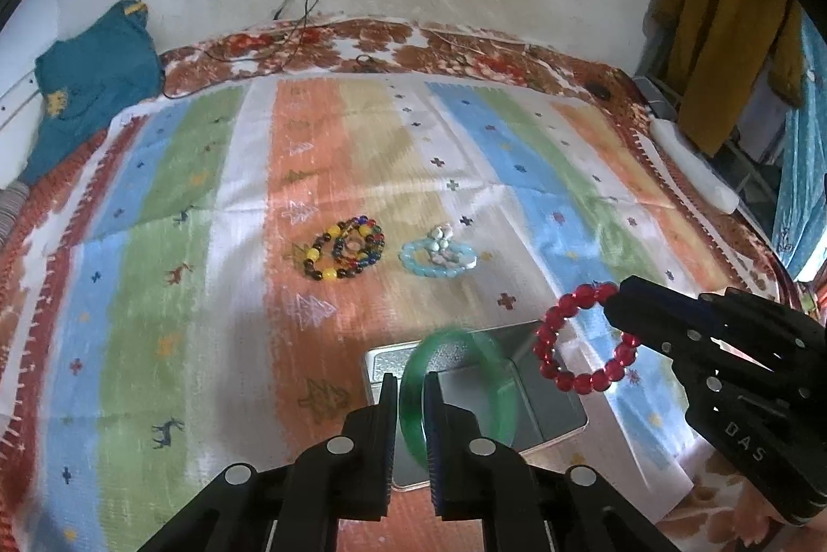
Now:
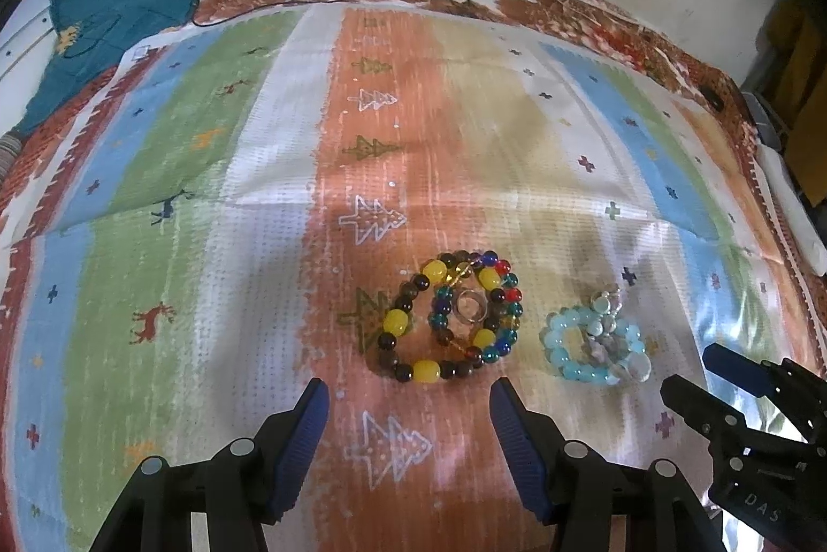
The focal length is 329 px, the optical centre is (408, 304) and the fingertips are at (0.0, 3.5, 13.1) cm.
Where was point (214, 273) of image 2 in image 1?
[216, 245]
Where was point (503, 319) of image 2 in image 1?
[373, 248]
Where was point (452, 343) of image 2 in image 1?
[344, 260]
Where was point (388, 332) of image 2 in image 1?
[309, 259]
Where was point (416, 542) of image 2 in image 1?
[330, 362]
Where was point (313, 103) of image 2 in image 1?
[262, 153]
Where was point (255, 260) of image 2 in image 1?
[238, 237]
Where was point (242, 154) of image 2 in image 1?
[224, 186]
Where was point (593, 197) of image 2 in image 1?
[438, 180]
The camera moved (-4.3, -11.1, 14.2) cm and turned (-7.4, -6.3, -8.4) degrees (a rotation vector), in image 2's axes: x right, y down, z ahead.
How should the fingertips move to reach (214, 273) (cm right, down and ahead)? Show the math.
Same point in image 1: (216, 245)
Lens distortion: too large to triangulate
Depth ≈ 16.8 cm
Right of the camera ≈ -11.3 cm
Down from the camera ≈ -1.8 cm
Offset = (right, down, depth) - fingertips = (-11.3, -1.8, 16.8) - (0.0, 3.5, 13.1) = (-11.3, -5.3, 3.7) cm
Between the fingers? no
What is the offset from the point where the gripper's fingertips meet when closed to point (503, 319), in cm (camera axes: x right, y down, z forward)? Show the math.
Same point in image 1: (373, 248)
Lens distortion: small
Without the rotation = (373, 248) rotated by (7.4, 6.3, 8.4) degrees = (421, 201)
Parallax in y = 201 - 319 = -118 px
Pixels from centre = 201 - 304 = -103 px
Depth = (focal length × move down - pixels from centre × move ahead) / parallax = (329 × (-11.1) - (-103) × 14.2) / (-118) = (-3651.9 - (-1462.6)) / (-118) = -2189.3 / (-118) = 18.6 cm
Right of the camera = (x - centre x) × depth / focal length = (503 - 408) × 18.6 / 329 = 5.4 cm
Down from the camera = (y - centre y) × depth / focal length = (319 - 304) × 18.6 / 329 = 0.8 cm
Offset = (right, down, depth) - fingertips = (5.4, 0.8, 18.6) - (0.0, 3.5, 13.1) = (5.4, -2.7, 5.5) cm
Between the fingers? no
